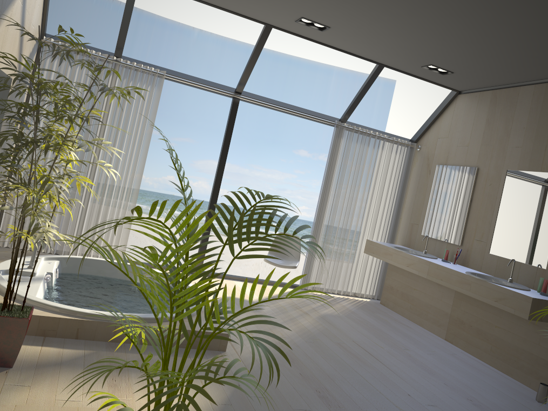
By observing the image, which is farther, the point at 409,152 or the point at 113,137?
the point at 409,152

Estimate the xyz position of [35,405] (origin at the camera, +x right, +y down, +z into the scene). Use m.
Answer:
(-1.07, 0.89, 2.19)

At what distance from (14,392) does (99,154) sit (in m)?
2.97

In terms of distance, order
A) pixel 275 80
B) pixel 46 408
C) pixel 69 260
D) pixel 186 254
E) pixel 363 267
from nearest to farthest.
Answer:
pixel 186 254 → pixel 46 408 → pixel 69 260 → pixel 363 267 → pixel 275 80

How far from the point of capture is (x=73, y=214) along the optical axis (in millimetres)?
4846

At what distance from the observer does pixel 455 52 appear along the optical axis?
14.3ft

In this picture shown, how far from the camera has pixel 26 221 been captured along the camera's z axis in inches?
184

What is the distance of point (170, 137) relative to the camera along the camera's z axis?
1523cm

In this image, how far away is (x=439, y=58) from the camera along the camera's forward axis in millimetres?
4623

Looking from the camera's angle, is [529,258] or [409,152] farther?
[409,152]

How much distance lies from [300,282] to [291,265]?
2.46ft

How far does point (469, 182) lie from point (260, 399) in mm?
3596

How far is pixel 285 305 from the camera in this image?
498 centimetres

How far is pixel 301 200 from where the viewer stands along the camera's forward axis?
53.2 ft

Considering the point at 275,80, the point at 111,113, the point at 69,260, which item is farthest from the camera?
the point at 275,80

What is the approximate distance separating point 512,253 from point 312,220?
11.7m

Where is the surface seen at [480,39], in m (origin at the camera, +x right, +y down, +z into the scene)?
(1.73, -1.39, 3.93)

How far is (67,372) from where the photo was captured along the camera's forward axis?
8.39 feet

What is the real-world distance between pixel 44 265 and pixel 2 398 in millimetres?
1962

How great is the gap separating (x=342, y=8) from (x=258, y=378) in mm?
2932

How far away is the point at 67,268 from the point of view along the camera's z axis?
4306 millimetres

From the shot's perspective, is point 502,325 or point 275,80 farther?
point 275,80

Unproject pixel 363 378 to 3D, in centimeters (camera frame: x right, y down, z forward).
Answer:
(63, 121, 343)
